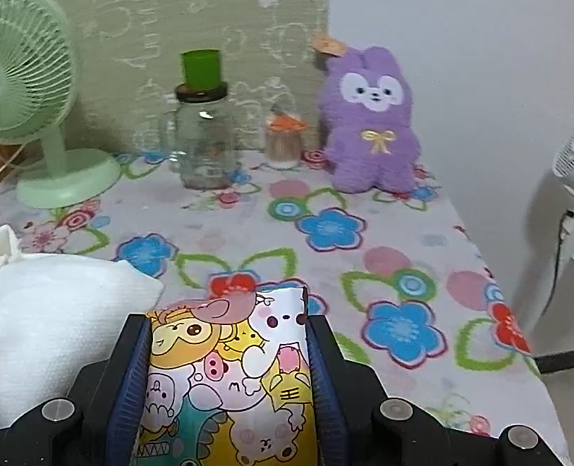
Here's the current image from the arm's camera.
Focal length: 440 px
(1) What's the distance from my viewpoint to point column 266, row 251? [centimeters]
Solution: 48.4 cm
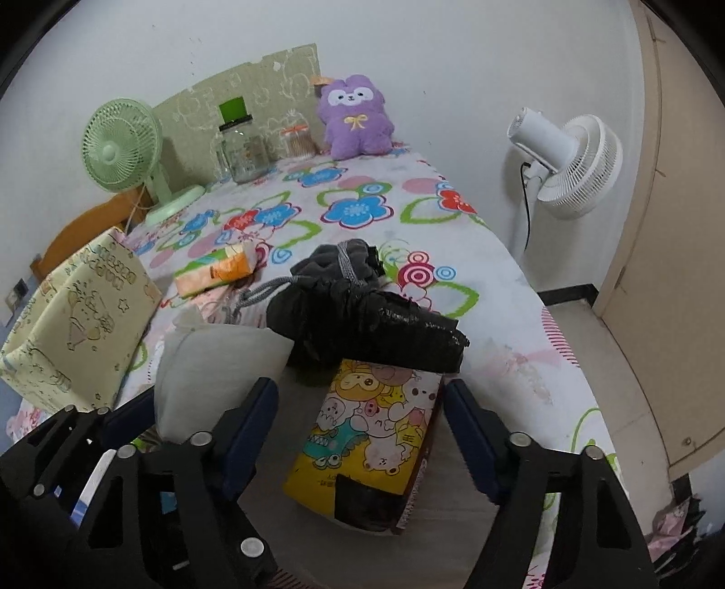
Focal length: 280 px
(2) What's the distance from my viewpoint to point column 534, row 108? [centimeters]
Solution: 49.1 cm
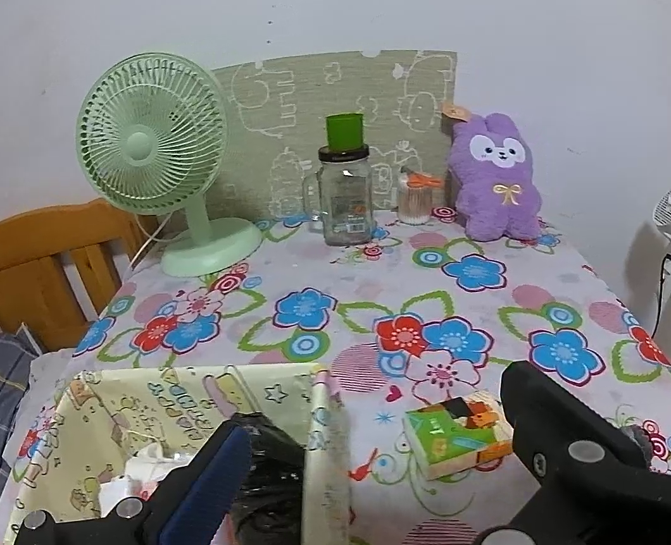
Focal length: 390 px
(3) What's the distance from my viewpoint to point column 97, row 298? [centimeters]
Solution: 77.1 cm
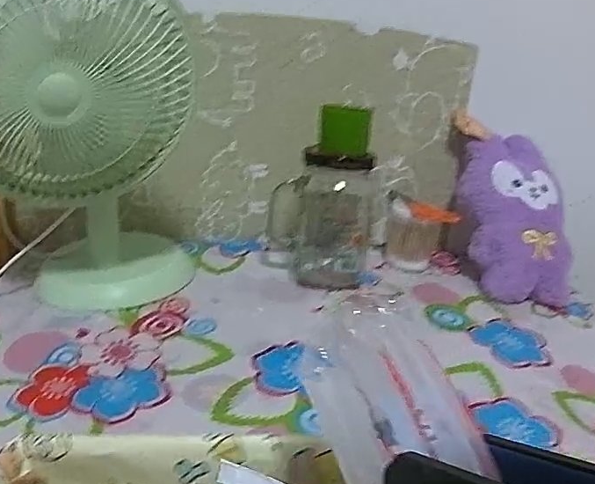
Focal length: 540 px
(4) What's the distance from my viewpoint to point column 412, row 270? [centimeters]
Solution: 64.1 cm
